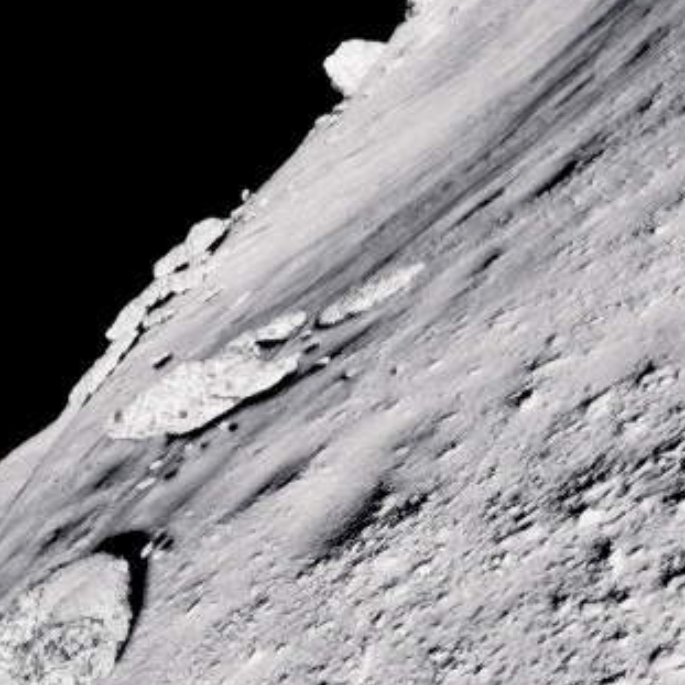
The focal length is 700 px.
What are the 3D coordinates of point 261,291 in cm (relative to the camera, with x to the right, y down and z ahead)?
(-173, -97, 1446)

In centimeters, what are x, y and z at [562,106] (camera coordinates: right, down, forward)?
(273, -294, 1006)

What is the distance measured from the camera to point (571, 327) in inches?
136

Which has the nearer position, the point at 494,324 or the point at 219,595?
the point at 219,595

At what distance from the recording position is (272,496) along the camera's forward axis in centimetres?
381

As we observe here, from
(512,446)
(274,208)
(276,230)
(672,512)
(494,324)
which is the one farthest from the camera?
(274,208)

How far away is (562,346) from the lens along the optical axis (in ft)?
10.9

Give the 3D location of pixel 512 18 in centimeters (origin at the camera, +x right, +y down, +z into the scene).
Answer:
(547, -1078, 2672)

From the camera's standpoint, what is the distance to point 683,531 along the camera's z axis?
197 centimetres

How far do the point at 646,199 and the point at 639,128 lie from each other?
1.81 meters

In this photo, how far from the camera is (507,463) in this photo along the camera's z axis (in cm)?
274

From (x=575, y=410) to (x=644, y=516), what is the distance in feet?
2.41

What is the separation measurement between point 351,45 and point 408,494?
4323 cm

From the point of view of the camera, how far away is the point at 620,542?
2062 millimetres

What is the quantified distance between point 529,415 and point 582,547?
0.89 m

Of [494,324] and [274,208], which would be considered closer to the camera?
[494,324]

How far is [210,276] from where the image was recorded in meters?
19.8

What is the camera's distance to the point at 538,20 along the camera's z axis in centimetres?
2232

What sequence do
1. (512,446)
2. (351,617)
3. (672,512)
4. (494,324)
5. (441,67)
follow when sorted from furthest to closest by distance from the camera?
(441,67), (494,324), (512,446), (351,617), (672,512)

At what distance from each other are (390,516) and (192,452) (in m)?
3.36

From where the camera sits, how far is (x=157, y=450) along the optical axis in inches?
307

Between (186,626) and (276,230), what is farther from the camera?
(276,230)

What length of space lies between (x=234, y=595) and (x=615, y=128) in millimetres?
5088
